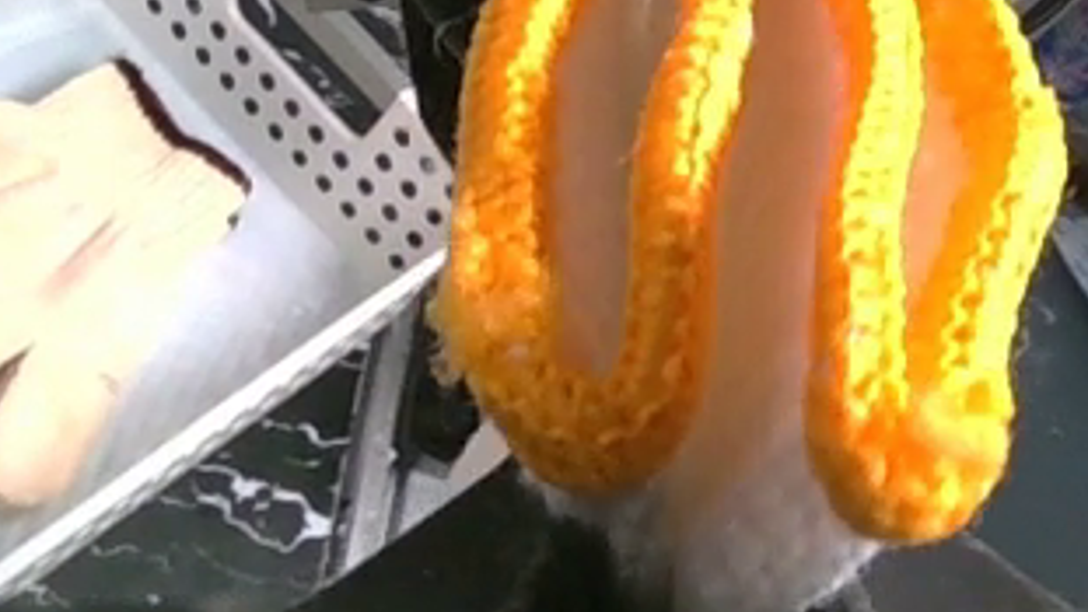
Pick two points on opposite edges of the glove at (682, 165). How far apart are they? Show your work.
Physical size ≈ 3.5 cm
Edges: (464, 120), (1043, 240)
Apparent size = sqrt((1043 - 464)^2 + (240 - 120)^2) = 591 px
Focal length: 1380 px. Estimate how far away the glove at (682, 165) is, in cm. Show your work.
Depth = focal length * physical size / apparent size = 1380 * 3.5 / 591 = 8.2 cm
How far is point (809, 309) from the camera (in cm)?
7.5
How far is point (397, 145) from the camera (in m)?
0.549
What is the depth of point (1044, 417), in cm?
81.2
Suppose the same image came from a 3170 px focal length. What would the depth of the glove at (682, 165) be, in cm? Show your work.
Depth = focal length * physical size / apparent size = 3170 * 3.5 / 591 = 18.8 cm
